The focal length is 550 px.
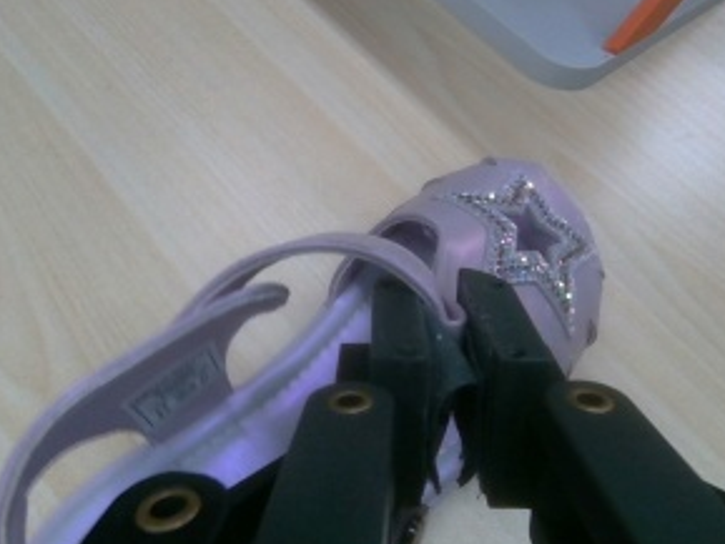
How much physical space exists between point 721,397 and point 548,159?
0.11 metres

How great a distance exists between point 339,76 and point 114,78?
0.08 m

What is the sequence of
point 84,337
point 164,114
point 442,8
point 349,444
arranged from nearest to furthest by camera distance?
point 349,444 < point 84,337 < point 164,114 < point 442,8

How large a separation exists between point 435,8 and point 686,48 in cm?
13.1

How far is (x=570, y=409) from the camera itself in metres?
0.07

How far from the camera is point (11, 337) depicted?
153 mm

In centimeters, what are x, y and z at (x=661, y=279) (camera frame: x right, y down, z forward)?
(11.0, 0.3, 19.5)

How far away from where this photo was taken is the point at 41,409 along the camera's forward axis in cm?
14.5

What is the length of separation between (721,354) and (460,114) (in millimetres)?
132

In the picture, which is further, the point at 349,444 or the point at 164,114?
the point at 164,114

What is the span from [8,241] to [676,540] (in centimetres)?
18.3

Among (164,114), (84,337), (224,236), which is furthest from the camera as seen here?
(164,114)

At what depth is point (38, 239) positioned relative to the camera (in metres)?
0.17

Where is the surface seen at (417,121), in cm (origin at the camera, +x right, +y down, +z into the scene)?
(2.2, -5.9, 21.5)

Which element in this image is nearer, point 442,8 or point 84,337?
point 84,337

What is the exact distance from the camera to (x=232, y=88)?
0.21 meters

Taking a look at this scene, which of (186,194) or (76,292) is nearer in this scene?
(76,292)

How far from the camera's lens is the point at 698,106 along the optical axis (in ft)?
0.81

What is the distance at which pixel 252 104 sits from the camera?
20.8cm

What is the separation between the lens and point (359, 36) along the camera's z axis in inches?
9.24

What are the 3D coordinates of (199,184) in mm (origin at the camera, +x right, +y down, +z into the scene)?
(-55, -30, 187)

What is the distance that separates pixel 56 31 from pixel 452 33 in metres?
0.16

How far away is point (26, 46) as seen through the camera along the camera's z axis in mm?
206
